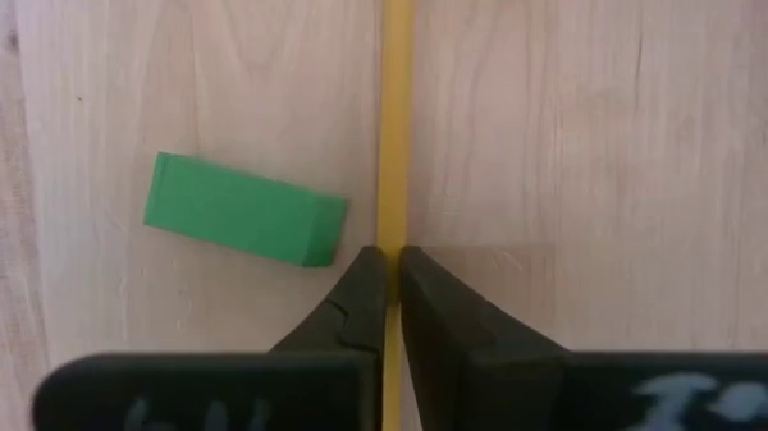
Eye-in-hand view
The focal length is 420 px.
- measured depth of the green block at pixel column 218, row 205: 0.101 m
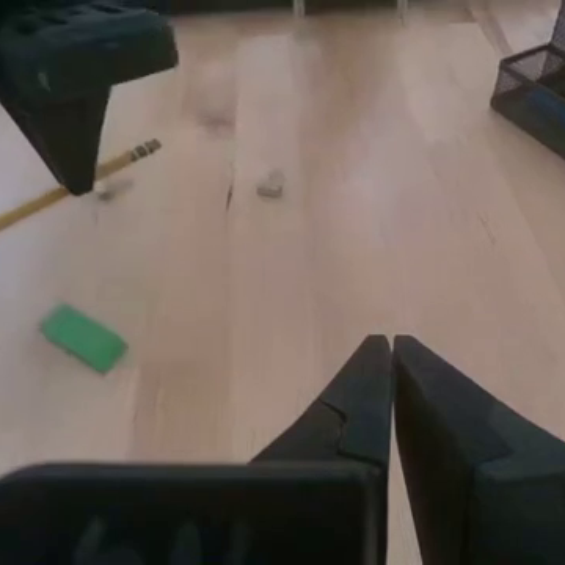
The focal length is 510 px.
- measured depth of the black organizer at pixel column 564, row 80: 0.395 m
